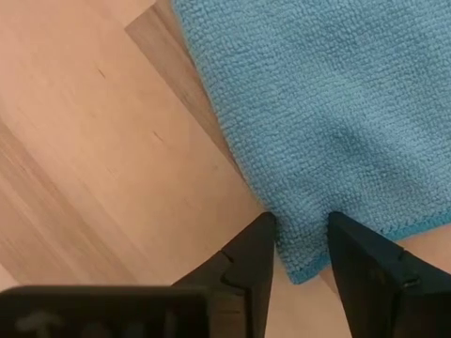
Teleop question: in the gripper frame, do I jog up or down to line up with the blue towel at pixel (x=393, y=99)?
up

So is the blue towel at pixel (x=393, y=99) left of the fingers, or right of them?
right

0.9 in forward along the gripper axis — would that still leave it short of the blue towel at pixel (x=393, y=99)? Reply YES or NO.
NO

